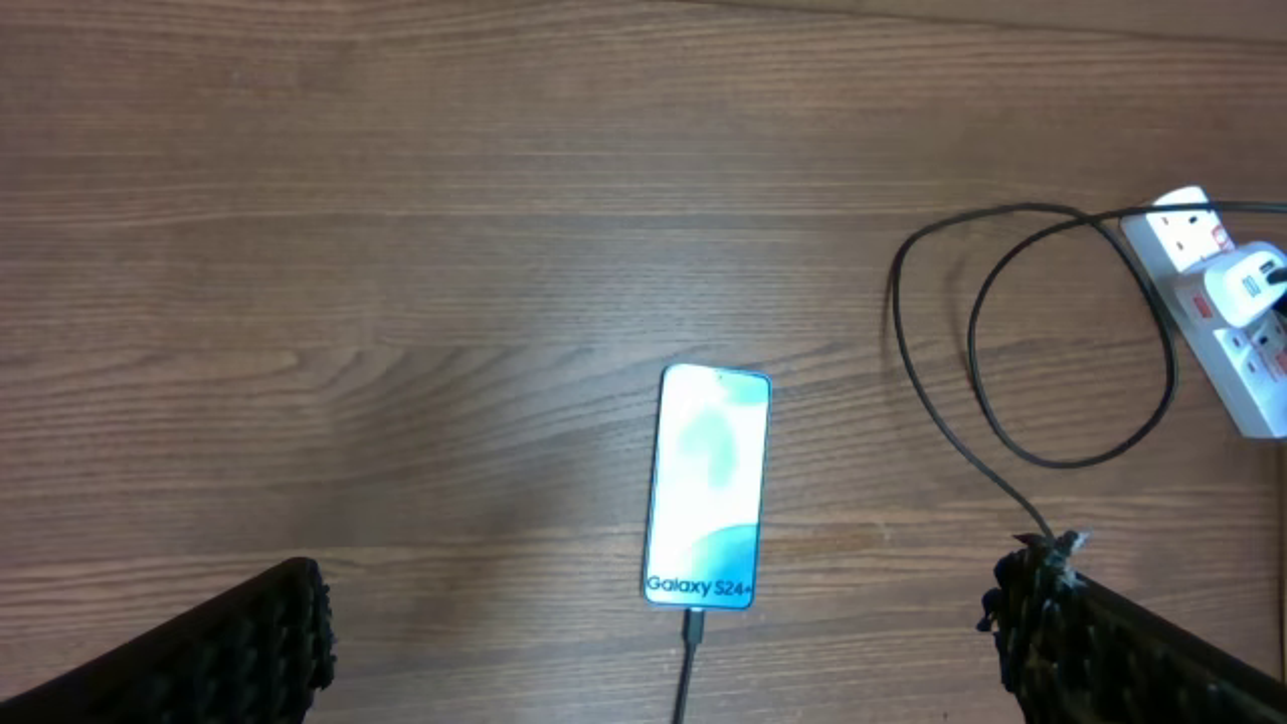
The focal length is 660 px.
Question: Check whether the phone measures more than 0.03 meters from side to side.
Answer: yes

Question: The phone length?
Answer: 0.159 meters

